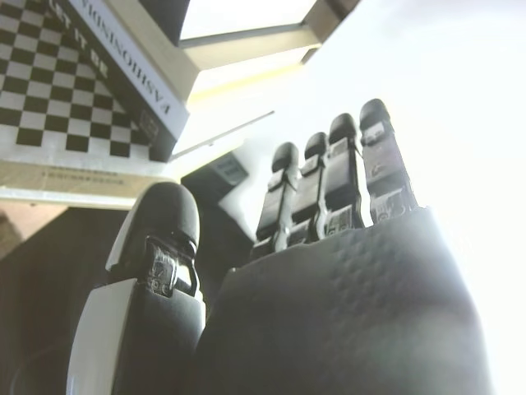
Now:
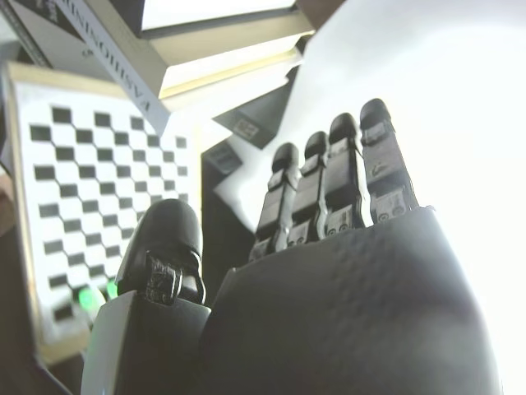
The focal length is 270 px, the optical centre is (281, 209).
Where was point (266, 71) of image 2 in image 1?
[278, 80]
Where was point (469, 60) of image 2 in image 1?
[459, 69]
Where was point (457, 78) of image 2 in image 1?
[449, 85]
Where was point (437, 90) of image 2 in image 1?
[431, 97]
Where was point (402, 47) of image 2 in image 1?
[397, 59]
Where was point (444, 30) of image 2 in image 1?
[435, 43]
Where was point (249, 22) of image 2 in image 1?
[265, 36]
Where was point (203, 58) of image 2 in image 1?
[229, 65]
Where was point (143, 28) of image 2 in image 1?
[181, 38]
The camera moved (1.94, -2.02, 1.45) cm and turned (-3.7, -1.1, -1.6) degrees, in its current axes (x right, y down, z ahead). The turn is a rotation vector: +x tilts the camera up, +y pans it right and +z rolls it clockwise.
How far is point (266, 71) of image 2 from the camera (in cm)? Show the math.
Match in image 1: (278, 80)
Lens distortion: small
Without the rotation = (278, 80) rotated by (3.7, 1.1, 1.6) degrees = (287, 58)
Parallax in x = 287 - 266 = 21 px
Pixels from centre = 287 - 281 = 6 px
Depth = (focal length * move right - pixels from centre * move ahead) / parallax = (270 * 1.94 - 6 * 1.45) / 21 = (523.8 - 8.7) / 21 = 515.1 / 21 = 24.5 cm
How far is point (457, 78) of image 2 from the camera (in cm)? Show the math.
Match in image 1: (449, 85)
Lens distortion: small
Without the rotation = (449, 85) rotated by (3.7, 1.1, 1.6) degrees = (466, 67)
Parallax in y = 67 - 78 = -11 px
Pixels from centre = 67 - 209 = -142 px
Depth = (focal length * move down - pixels from centre * move ahead) / parallax = (270 * (-2.02) - (-142) * 1.45) / (-11) = (-545.4 - (-205.9)) / (-11) = -339.5 / (-11) = 30.9 cm
